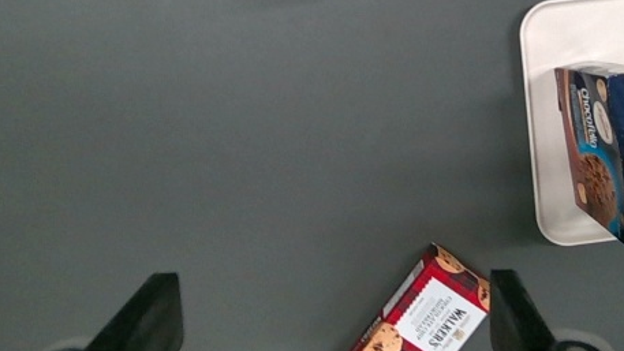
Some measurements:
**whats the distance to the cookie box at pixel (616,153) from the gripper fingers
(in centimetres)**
28

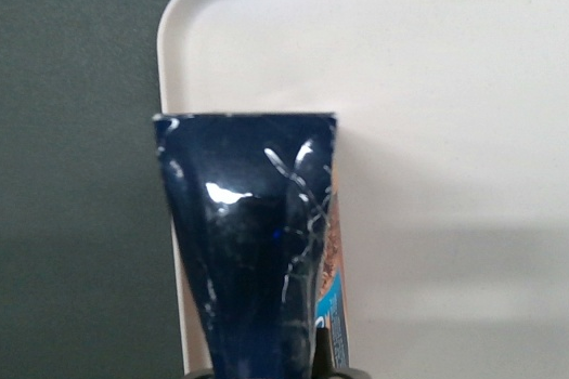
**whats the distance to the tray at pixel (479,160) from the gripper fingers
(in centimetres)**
13

